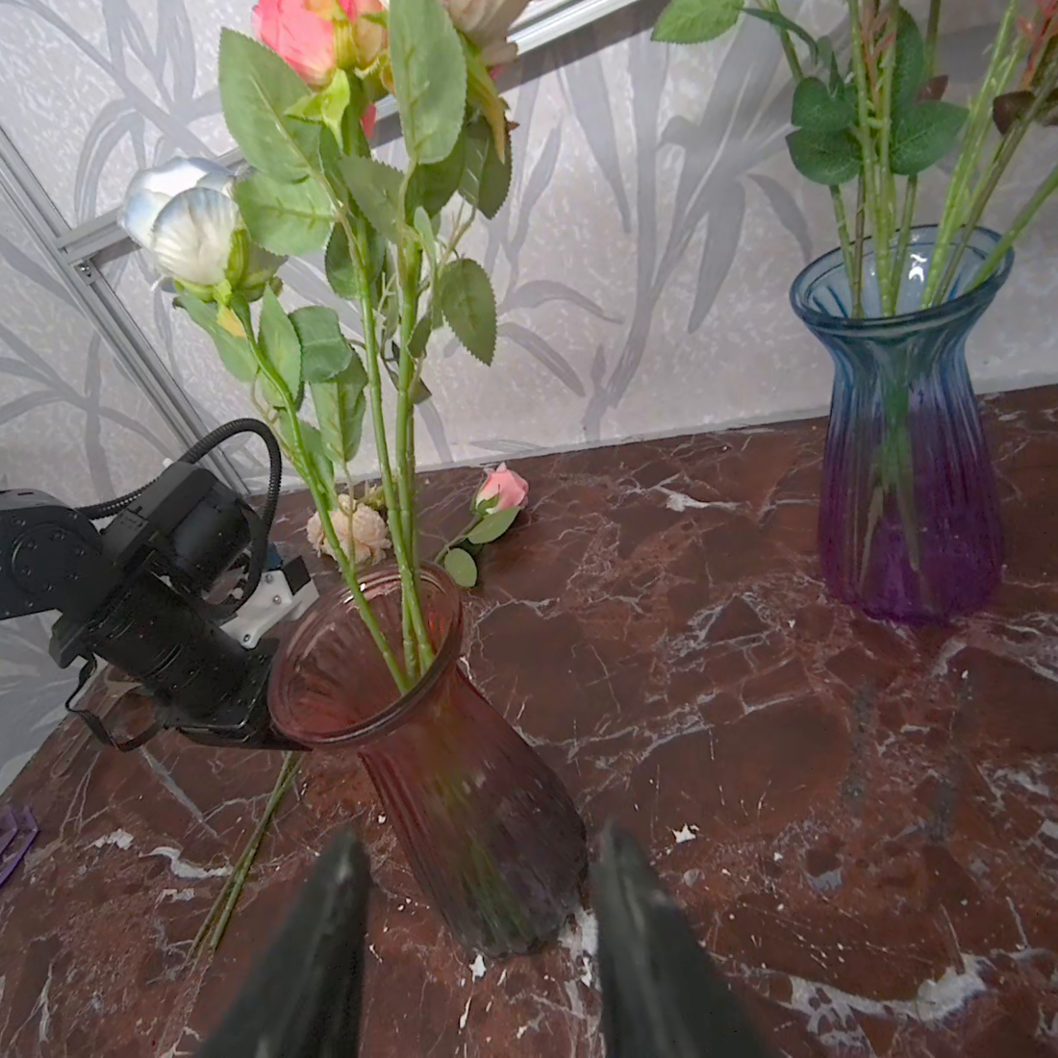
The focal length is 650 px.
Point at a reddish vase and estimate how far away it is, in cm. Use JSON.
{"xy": [480, 807], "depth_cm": 32.4}
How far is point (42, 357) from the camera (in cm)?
83.4
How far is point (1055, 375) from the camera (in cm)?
54.8
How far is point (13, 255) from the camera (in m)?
0.811
